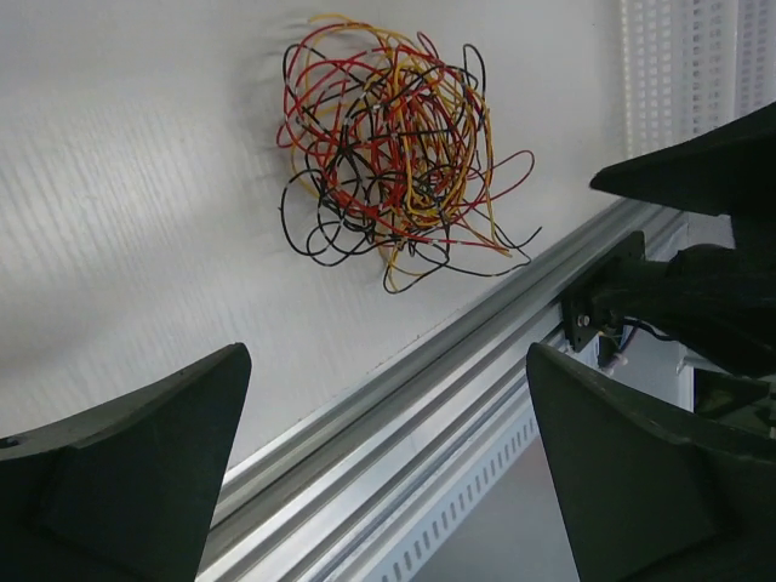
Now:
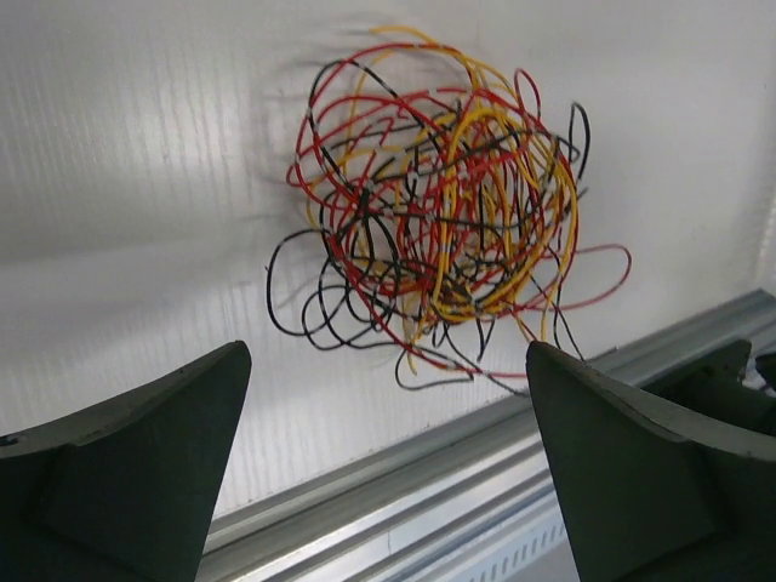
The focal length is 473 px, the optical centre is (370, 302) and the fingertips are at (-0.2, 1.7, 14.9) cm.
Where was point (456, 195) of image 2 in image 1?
[404, 119]
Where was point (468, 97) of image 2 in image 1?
[394, 52]
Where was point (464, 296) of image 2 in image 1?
[430, 198]
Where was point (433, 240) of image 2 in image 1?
[398, 155]
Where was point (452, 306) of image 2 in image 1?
[422, 210]
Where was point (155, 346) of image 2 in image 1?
[210, 289]
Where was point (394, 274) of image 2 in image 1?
[377, 187]
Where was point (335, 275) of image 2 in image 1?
[328, 207]
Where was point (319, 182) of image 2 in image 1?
[302, 136]
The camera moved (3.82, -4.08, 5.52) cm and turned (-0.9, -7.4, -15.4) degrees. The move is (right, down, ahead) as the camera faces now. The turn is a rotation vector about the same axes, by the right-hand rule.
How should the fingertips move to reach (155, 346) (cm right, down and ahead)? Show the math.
In image 1: (210, 289)
Lens distortion: small
Without the rotation = (210, 289) rotated by (0.9, 7.4, 15.4) degrees = (284, 250)
Parallax in x = 284 − 155 = 129 px
Pixels from centre = 284 − 370 = -86 px
Depth = (focal length × move right − pixels from centre × move ahead) ÷ parallax = (473 × 3.82 − (-86) × 5.52) ÷ 129 = (1806.86 − (-474.72)) ÷ 129 = 2281.58 ÷ 129 = 17.7 cm
Right of the camera ≈ -7.9 cm
Down from the camera ≈ 1.6 cm
From the fingertips = (right, down, depth) − fingertips = (-7.9, 1.6, 17.7) − (-0.2, 1.7, 14.9) = (-7.7, -0.1, 2.8) cm
Between the fingers? no
